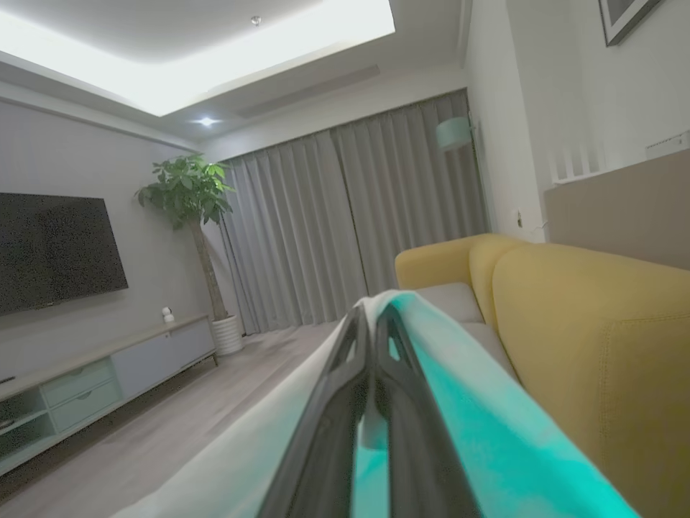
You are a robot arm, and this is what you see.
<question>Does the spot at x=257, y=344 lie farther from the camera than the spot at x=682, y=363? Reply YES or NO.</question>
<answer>YES</answer>
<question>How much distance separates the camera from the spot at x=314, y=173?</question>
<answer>around 4.01 m</answer>
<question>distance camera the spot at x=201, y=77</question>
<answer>around 3.39 m</answer>
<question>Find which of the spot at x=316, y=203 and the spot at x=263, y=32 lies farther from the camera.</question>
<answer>the spot at x=316, y=203</answer>
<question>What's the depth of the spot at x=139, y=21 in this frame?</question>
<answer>around 2.64 m</answer>
